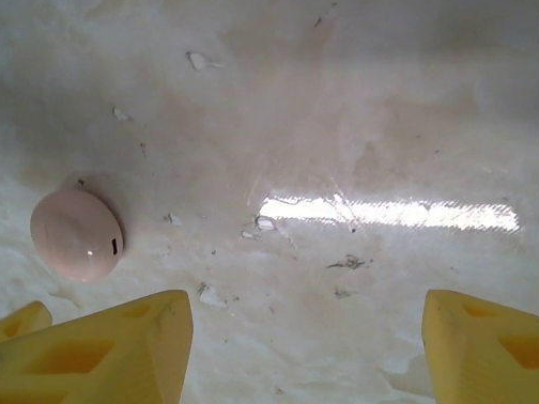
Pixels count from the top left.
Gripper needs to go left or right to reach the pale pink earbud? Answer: Left!
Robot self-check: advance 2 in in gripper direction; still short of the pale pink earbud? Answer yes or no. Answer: yes
